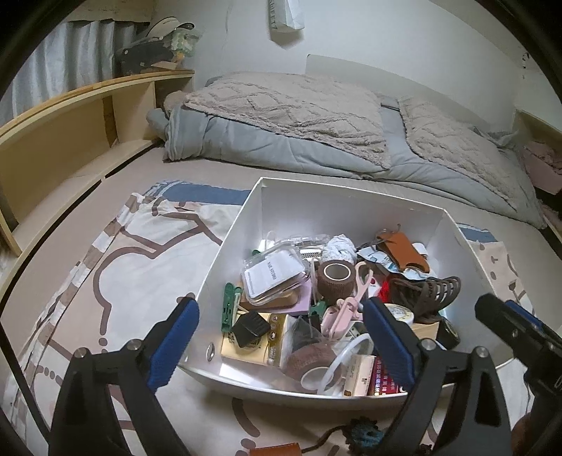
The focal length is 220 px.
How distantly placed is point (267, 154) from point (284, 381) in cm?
56.0

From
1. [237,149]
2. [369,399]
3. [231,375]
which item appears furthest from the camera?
[237,149]

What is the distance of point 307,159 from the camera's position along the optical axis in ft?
1.933

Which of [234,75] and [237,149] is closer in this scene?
[237,149]

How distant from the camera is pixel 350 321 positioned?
0.191 m

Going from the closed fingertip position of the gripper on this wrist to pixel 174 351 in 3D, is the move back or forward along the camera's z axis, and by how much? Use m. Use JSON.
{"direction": "back", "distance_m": 0.056}

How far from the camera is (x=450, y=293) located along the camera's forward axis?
0.603 ft

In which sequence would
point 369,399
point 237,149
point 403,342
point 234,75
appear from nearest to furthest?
1. point 403,342
2. point 369,399
3. point 237,149
4. point 234,75

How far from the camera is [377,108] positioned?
65.2 centimetres

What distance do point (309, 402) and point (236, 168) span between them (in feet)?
1.896

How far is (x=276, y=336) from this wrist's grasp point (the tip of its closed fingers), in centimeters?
7.5

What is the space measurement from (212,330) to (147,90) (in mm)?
868

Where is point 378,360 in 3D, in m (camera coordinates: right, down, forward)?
(0.100, 0.120, 0.176)

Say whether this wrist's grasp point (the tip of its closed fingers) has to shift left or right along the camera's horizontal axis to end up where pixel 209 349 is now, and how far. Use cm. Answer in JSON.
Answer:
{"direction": "left", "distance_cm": 6.2}

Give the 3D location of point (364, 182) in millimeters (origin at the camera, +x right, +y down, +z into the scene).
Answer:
(254, -172, 596)

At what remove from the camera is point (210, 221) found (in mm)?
348

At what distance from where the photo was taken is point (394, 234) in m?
0.293

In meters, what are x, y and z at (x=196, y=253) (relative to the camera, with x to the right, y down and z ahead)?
(-0.129, 0.020, 0.318)

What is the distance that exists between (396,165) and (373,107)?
26.5cm

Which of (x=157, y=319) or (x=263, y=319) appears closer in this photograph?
(x=263, y=319)

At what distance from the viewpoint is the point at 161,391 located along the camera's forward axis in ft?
0.527

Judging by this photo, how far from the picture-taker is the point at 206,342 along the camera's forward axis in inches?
6.42

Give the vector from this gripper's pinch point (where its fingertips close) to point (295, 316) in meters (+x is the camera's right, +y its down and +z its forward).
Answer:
(0.017, 0.042, 0.078)

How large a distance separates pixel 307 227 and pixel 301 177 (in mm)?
292

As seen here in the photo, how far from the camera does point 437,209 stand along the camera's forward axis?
0.892ft

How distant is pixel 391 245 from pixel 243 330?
0.221 meters

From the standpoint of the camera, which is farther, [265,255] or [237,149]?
[237,149]
